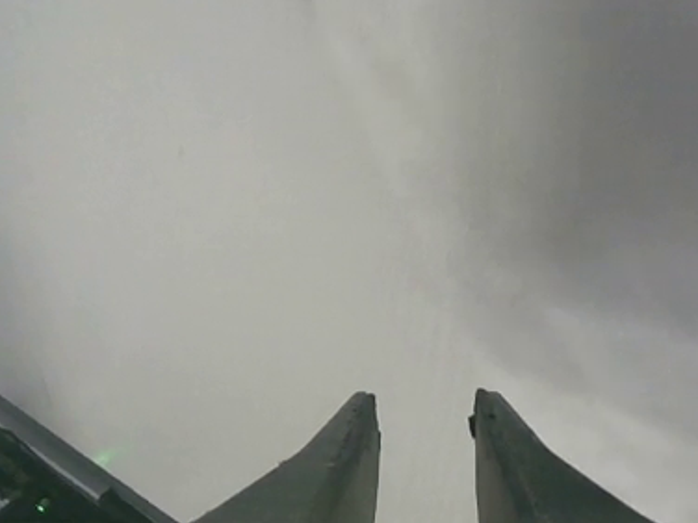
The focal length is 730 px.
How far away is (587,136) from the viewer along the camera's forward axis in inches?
4.94

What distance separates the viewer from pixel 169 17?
0.187 m

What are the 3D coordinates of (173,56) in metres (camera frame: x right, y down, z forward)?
(-0.044, -0.052, 0.194)

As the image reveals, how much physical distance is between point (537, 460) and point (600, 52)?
2.62 inches

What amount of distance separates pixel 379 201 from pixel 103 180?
12.1cm

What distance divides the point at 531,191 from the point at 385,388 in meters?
0.088

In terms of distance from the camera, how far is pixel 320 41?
0.522ft

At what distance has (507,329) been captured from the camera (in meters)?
0.162

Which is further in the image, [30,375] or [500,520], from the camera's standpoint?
[30,375]

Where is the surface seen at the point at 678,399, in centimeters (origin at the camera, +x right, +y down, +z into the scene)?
(7.0, 2.9, 14.5)

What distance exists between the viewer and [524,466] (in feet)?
0.315

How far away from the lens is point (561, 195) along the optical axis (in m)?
0.135

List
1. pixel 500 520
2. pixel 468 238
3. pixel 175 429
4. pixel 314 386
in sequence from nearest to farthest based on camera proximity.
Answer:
pixel 500 520 → pixel 468 238 → pixel 314 386 → pixel 175 429

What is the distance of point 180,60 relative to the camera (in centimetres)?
19.2

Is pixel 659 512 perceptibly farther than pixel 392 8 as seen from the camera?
Yes

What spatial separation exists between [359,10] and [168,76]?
0.233ft

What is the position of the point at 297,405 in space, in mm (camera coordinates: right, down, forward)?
(-17, 49, 245)

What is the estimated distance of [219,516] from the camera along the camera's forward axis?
0.274ft

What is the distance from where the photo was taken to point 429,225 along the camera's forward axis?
161 mm

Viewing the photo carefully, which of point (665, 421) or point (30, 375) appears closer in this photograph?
point (665, 421)

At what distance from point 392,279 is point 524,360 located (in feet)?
0.124

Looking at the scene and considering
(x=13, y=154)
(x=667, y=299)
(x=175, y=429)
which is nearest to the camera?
(x=667, y=299)
